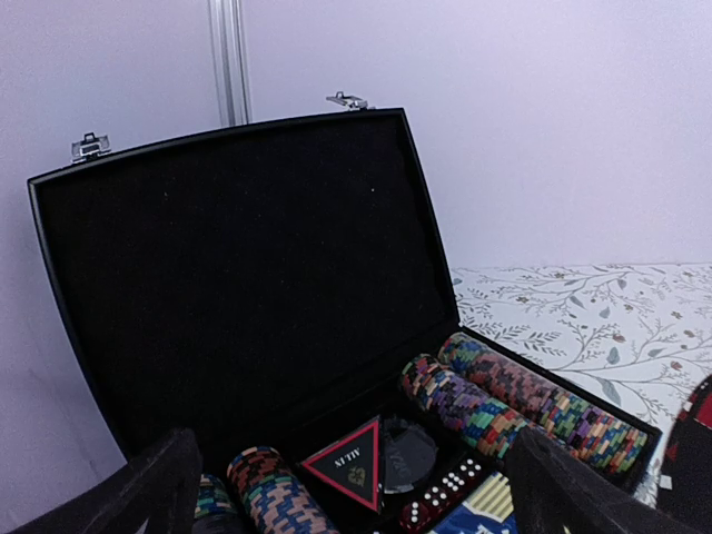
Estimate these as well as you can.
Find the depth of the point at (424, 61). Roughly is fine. 0.40 m
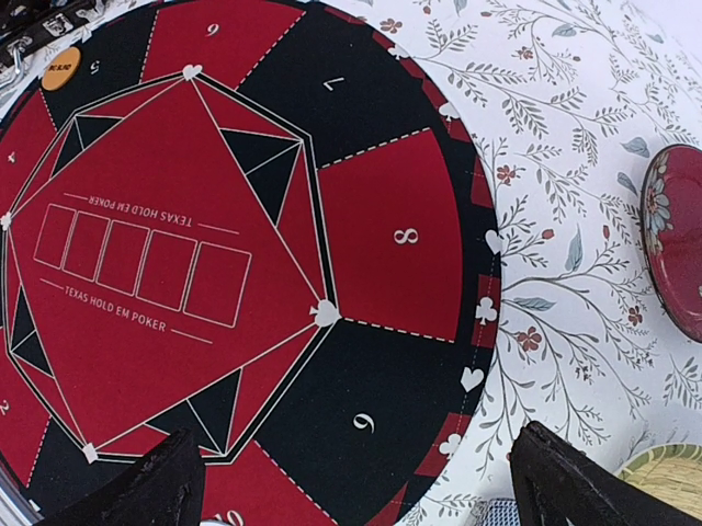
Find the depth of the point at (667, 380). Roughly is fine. 0.20 m
